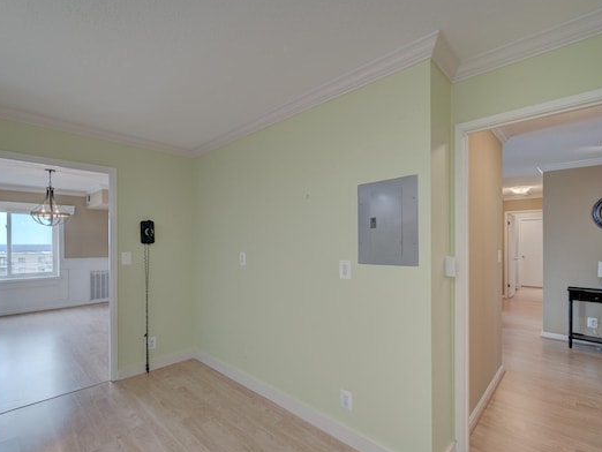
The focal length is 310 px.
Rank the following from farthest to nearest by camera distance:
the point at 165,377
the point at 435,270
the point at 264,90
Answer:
the point at 165,377, the point at 264,90, the point at 435,270

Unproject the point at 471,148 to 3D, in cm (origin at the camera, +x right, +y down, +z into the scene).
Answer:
(124, -56, 239)

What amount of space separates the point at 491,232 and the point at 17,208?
307 inches

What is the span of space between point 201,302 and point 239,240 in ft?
3.46

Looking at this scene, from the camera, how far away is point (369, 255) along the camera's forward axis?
6.67ft

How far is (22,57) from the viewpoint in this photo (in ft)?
5.86

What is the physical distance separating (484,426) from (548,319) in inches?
123

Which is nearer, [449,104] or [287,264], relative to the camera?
[449,104]

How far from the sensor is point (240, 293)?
3014 millimetres

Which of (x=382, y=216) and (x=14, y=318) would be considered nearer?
(x=382, y=216)

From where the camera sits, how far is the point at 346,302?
214 centimetres

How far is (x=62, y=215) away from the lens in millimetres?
5396

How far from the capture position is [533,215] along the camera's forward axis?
332 inches

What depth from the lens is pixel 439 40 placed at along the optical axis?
1.77 metres

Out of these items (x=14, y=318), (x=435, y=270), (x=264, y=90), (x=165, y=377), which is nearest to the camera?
(x=435, y=270)

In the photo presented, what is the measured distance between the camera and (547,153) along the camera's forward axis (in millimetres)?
4067

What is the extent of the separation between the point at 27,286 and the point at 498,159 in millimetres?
8031

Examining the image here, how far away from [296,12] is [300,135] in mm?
1015

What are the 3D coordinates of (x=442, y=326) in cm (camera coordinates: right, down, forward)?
(85, 62, 190)

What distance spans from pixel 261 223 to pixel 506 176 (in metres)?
4.80

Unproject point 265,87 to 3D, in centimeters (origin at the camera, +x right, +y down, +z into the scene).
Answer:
(-26, -98, 223)

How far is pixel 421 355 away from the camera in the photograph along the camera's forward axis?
5.87 ft

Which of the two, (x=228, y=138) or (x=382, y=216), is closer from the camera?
(x=382, y=216)
